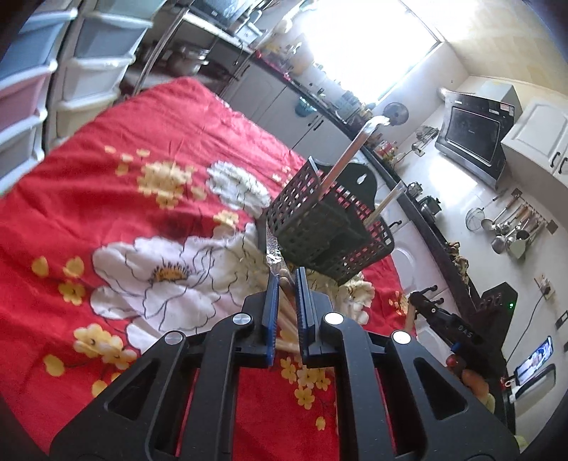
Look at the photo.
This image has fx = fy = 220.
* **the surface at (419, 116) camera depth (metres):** 2.0
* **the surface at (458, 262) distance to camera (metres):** 0.8
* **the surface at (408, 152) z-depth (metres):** 2.0
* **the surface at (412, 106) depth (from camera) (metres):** 1.9
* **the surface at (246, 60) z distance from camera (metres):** 1.4
